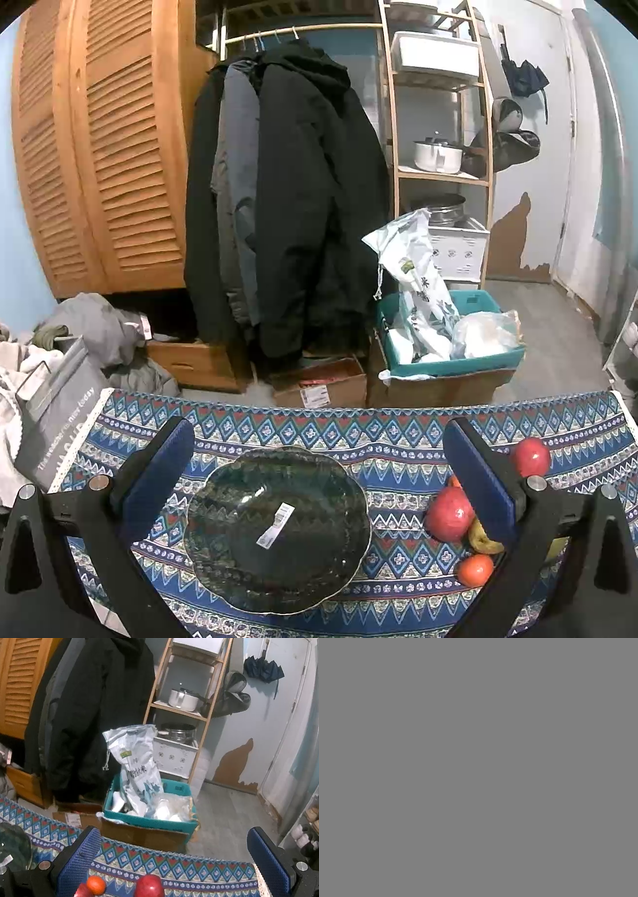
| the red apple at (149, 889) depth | 29.2 centimeters. |
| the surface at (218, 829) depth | 114.9 centimeters. |
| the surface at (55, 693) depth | 55.8 centimeters. |
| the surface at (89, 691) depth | 57.7 centimeters. |
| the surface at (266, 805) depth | 156.3 centimeters. |
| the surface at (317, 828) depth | 68.0 centimeters. |
